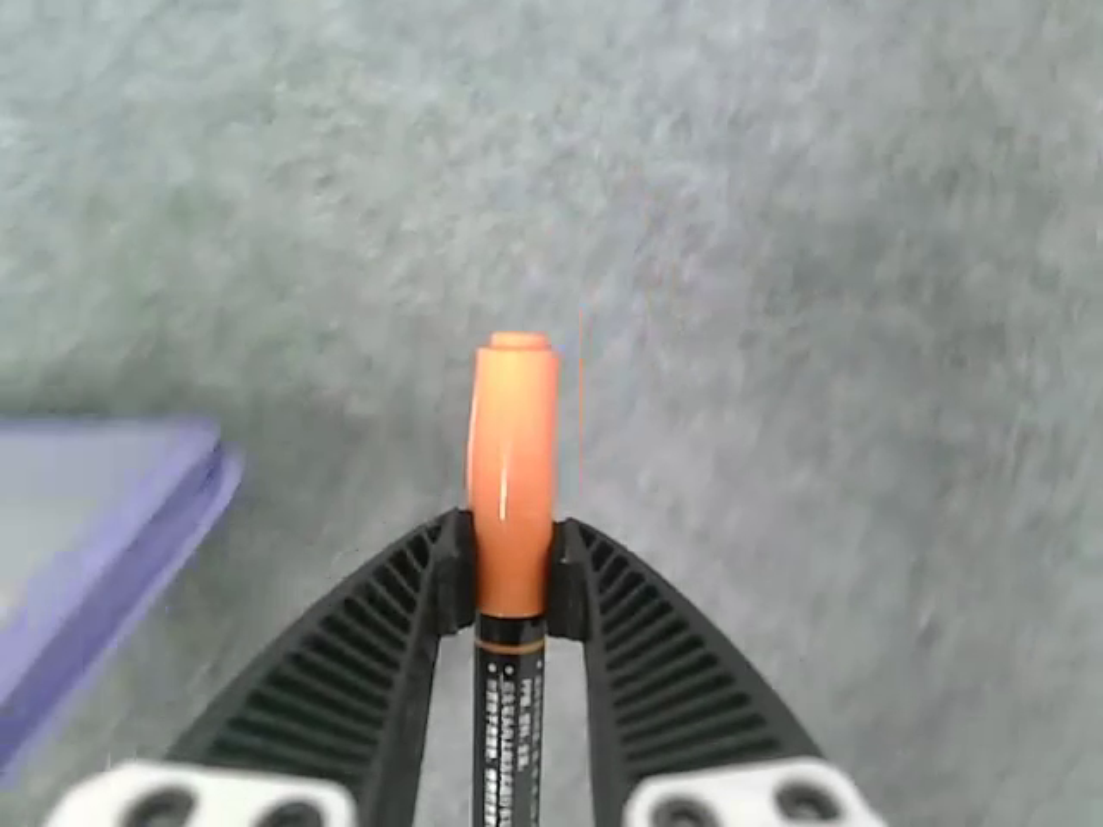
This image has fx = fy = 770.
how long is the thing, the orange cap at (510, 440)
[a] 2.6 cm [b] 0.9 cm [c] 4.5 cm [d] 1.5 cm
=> c
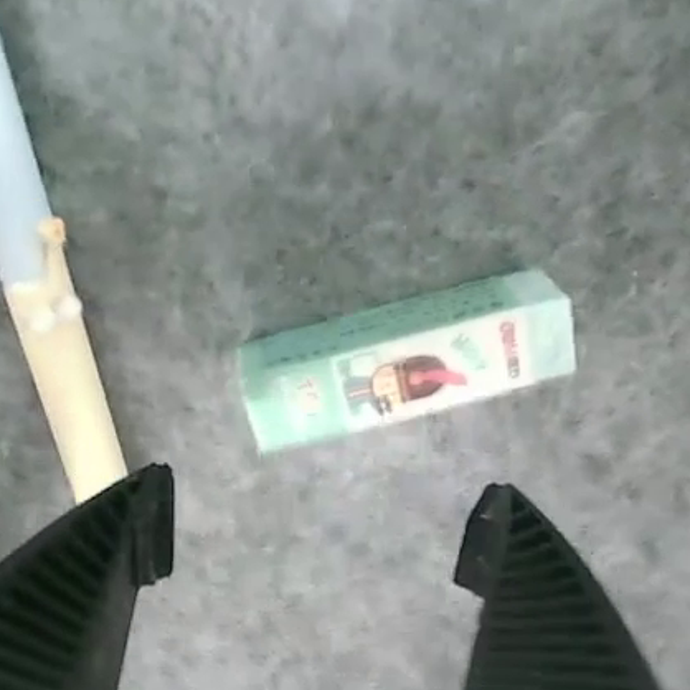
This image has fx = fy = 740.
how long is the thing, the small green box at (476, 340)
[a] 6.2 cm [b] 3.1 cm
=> a
